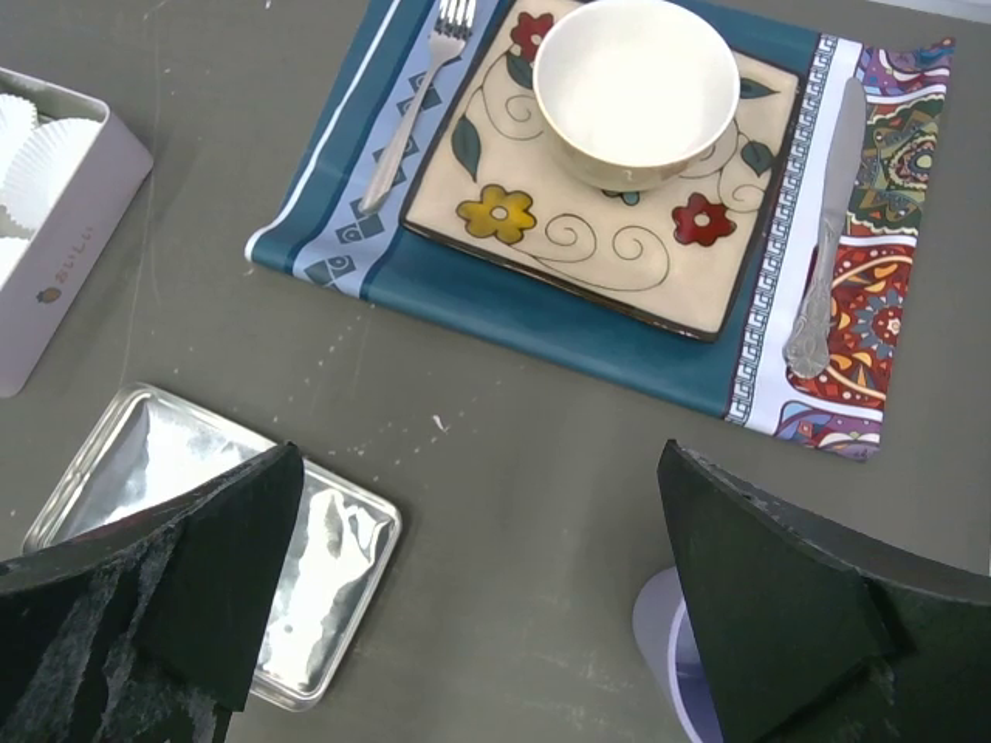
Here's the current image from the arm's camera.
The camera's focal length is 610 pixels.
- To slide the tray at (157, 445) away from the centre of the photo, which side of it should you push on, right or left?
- right
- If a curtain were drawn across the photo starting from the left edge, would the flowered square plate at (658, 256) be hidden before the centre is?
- no
